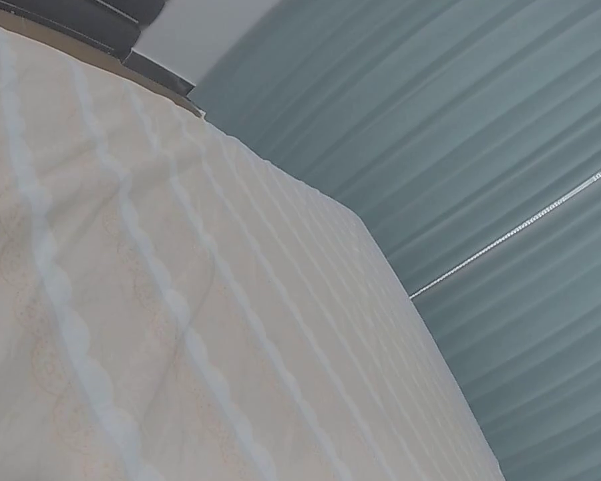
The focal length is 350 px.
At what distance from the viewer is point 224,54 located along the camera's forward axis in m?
1.970

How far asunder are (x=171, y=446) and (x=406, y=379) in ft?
1.584

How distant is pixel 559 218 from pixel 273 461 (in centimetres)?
141.1

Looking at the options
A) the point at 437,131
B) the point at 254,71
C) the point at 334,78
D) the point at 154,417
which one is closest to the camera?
the point at 154,417

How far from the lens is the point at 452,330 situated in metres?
1.270

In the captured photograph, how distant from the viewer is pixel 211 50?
6.268ft

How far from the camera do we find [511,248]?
122.6 cm

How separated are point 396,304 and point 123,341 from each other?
747mm

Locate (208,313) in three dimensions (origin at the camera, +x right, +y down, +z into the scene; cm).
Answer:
(-6.7, 5.1, 24.0)

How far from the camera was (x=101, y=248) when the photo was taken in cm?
19.7

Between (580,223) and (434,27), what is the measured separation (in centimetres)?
101.8

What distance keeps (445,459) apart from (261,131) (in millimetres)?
1673

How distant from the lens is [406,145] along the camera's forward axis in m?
1.450

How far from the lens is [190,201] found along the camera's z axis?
0.326 m

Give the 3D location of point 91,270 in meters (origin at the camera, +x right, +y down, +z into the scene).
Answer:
(-0.120, 0.012, 0.180)

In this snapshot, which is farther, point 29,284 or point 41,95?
point 41,95

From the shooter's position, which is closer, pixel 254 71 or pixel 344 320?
pixel 344 320

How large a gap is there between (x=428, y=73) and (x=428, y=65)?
37mm

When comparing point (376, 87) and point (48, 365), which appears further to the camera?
point (376, 87)

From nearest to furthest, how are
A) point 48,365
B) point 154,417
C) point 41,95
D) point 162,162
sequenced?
point 48,365
point 154,417
point 41,95
point 162,162

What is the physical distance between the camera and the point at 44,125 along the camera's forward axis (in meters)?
0.221

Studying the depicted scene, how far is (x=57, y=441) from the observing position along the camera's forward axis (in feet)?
0.343

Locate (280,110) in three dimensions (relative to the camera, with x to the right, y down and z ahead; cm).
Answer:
(-9.7, -66.0, 175.8)
